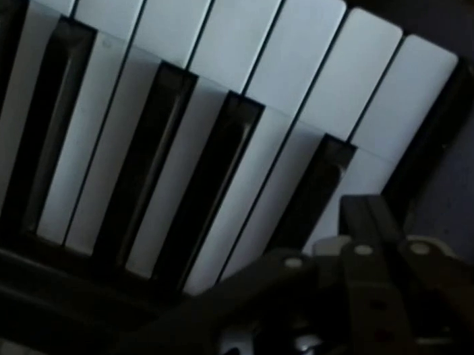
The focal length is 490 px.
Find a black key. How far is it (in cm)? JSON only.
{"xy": [241, 112], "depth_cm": 20.0}
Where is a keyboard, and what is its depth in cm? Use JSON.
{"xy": [130, 95], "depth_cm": 20.0}
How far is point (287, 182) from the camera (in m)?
0.212
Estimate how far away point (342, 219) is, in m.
0.150
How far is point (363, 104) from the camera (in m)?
0.198
